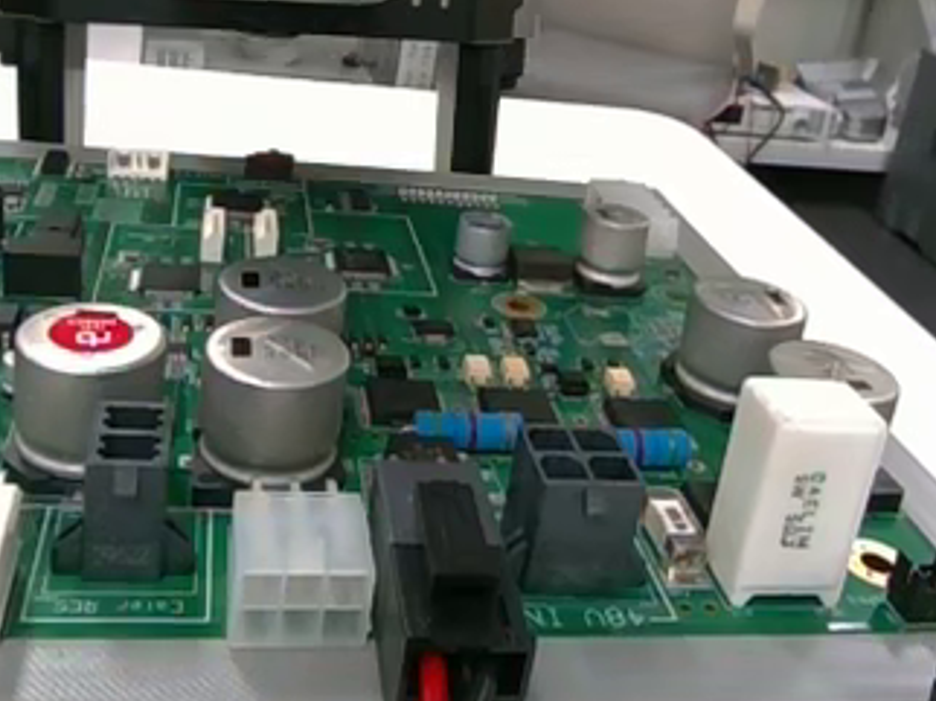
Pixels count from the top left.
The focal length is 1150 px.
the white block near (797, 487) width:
0.6 inches
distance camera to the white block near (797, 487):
5.0 inches
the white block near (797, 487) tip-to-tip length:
1.0 inches
